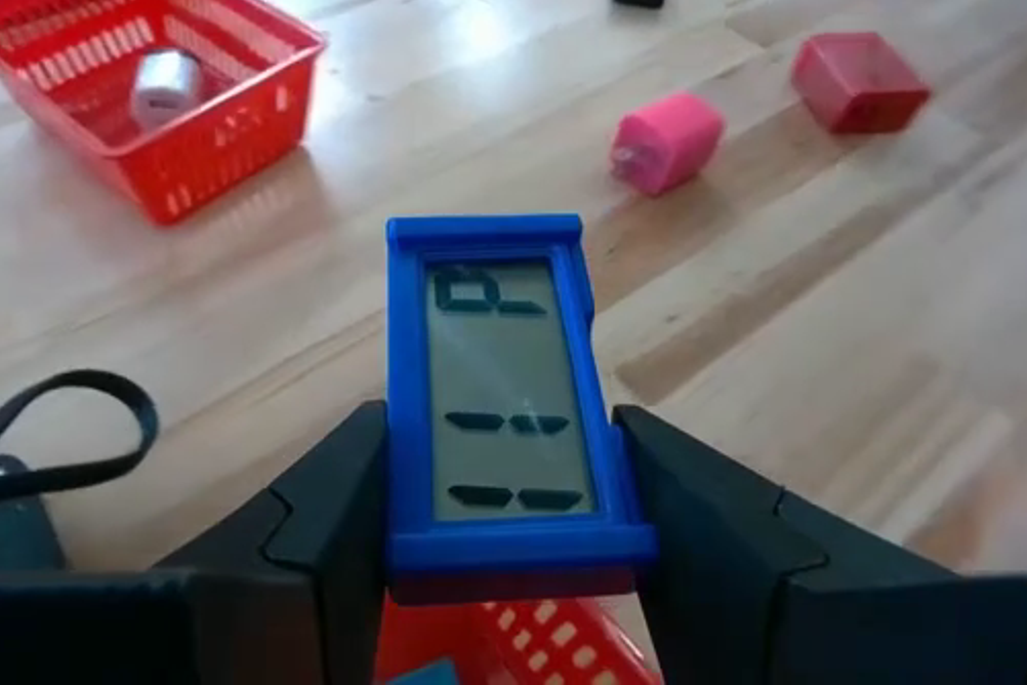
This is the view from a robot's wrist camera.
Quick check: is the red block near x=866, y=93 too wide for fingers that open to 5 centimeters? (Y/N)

Y

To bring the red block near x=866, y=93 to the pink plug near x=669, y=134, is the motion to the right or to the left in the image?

left

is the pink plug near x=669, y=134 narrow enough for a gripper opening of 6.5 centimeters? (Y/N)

Y

